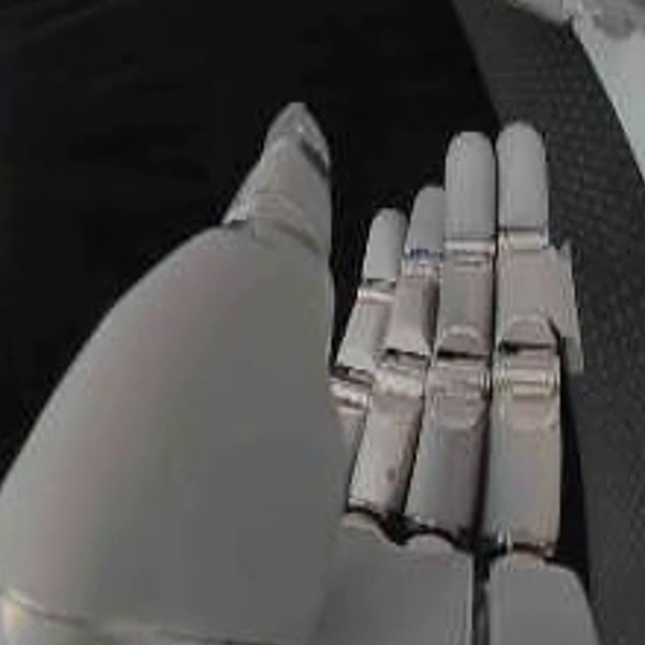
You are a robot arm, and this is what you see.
Is the separation between the spot at (370, 104) and the camera under 100 cm?
[A] No
[B] Yes
Answer:
[B] Yes
From the camera, how far is the spot at (7, 118)?
[A] 44.2 cm
[B] 25.0 cm
[C] 78.1 cm
Answer:
[C] 78.1 cm
38 cm: is the spot at (247, 54) farther than that from the camera?
[A] Yes
[B] No
Answer:
[A] Yes
What is the direct line distance between the spot at (197, 60) and the spot at (370, 104)?
[A] 78.5 cm
[B] 40.7 cm
Answer:
[B] 40.7 cm
How far from the camera would you say the spot at (19, 150) is?
[A] 50.7 cm
[B] 74.6 cm
Answer:
[B] 74.6 cm
